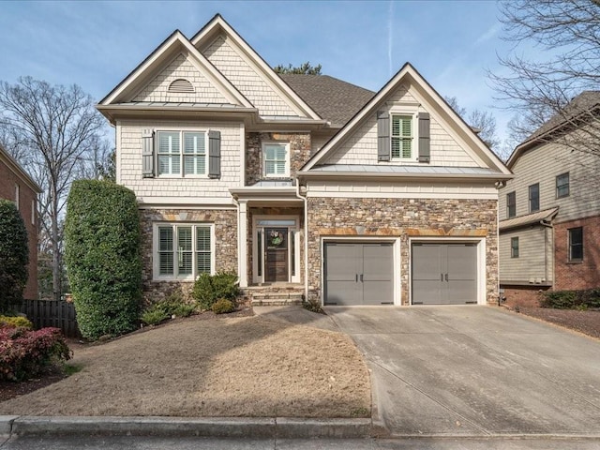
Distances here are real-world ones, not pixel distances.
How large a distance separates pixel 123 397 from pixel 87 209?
7.17 metres

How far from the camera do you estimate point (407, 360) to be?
7.24m

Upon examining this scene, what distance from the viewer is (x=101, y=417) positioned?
479 cm

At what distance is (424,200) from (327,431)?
362 inches

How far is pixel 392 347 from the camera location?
26.1 feet

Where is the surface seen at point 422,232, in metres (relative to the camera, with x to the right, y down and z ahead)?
(3.80, 0.22, 12.38)

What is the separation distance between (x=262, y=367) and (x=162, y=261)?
25.0ft

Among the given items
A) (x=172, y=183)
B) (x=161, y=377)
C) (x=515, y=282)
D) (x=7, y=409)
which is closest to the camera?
(x=7, y=409)

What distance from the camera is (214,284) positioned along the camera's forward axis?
39.3 ft

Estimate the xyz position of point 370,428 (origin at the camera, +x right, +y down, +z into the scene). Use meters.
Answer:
(0.84, 2.43, 4.75)

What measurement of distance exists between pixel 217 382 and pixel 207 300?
6244 mm

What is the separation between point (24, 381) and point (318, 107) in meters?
13.8

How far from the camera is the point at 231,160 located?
1327cm

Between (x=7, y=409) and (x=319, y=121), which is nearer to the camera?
(x=7, y=409)

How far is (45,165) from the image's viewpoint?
29797mm

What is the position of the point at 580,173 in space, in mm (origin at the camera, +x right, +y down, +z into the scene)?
(12669, -2305, 18000)

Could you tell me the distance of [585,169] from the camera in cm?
1780

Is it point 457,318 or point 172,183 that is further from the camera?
point 172,183

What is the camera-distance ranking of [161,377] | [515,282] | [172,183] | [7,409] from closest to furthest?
[7,409] → [161,377] → [172,183] → [515,282]

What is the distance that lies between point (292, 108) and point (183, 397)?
36.8 ft

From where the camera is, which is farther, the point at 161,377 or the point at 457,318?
the point at 457,318

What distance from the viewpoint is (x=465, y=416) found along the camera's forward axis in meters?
5.20

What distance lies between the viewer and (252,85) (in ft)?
47.2
